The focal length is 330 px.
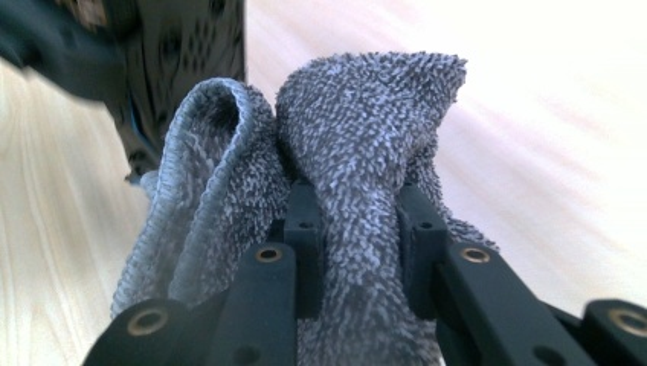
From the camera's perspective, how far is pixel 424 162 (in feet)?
0.342

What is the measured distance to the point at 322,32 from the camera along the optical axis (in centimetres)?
29.2

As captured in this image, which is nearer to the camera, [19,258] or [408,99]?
[408,99]

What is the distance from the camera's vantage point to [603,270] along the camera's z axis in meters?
0.166

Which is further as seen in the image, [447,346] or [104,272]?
[104,272]

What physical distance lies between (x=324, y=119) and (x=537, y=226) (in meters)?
0.154

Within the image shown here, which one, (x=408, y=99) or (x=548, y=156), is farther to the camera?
(x=548, y=156)

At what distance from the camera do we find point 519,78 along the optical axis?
0.238m

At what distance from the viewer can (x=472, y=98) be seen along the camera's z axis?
0.233m

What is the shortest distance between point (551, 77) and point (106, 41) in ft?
0.881

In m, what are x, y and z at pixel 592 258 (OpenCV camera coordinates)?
(0.139, 0.039, 0.169)

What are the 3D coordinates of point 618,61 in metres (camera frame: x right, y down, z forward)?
(0.211, -0.086, 0.235)

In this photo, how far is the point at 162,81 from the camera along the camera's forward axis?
0.321ft

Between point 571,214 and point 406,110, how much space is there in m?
0.152

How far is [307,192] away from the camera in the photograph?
8.7 centimetres

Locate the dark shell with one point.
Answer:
(183,69)

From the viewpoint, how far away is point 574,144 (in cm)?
20.5

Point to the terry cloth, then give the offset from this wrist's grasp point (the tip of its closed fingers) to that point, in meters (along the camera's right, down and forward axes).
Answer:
(359, 153), offset (0.000, -0.014, -0.030)
